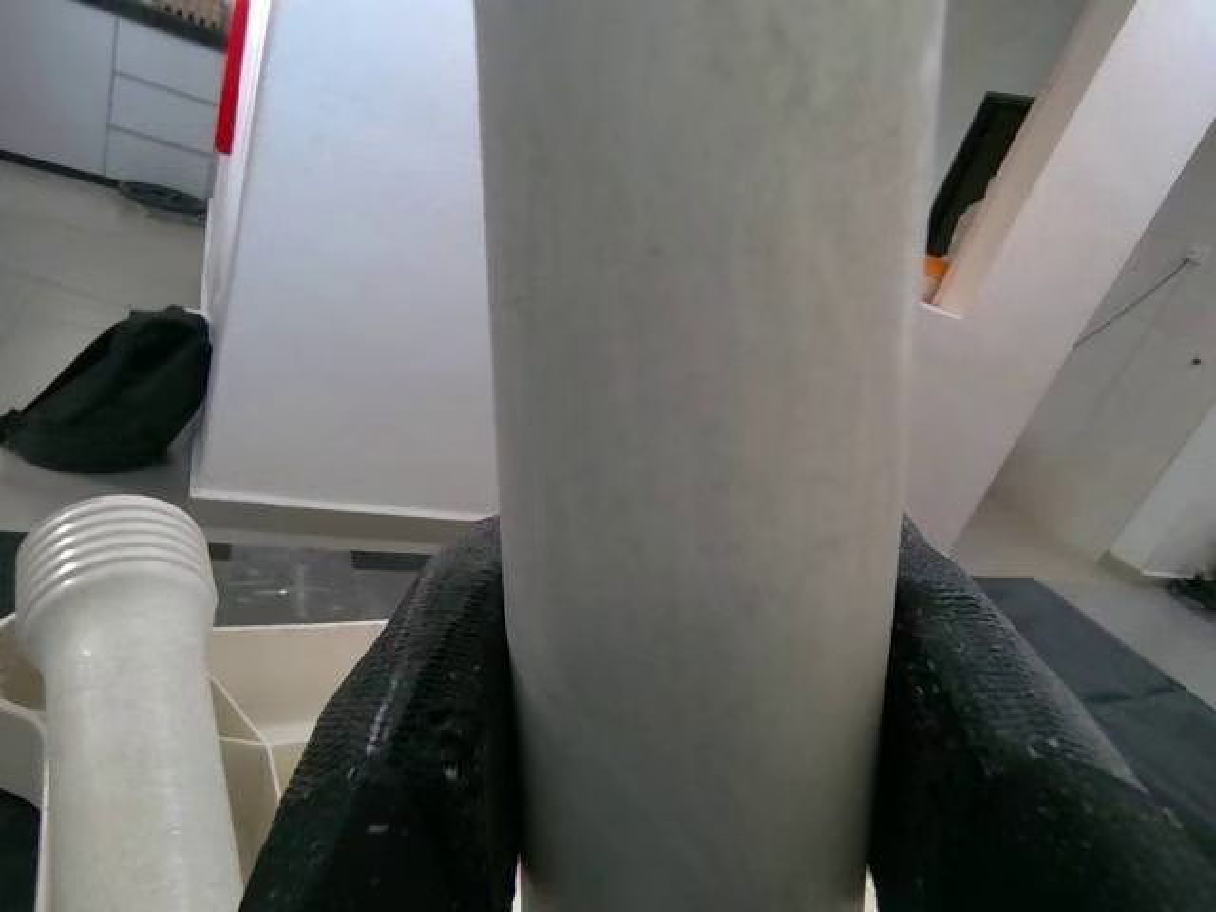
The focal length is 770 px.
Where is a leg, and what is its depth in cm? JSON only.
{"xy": [696, 436], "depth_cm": 5.5}
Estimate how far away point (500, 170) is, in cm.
6.0
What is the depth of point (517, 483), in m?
0.063
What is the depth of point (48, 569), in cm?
22.1
